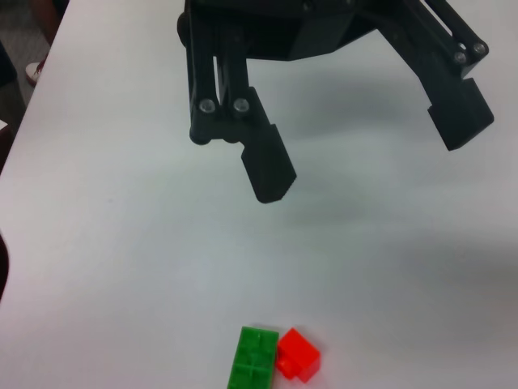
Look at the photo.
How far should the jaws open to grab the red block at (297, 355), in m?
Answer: 0.020 m
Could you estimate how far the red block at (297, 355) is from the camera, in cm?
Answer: 19.9 cm
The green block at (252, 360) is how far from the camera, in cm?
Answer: 20.2 cm
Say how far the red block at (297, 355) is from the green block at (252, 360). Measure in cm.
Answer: 1.8 cm
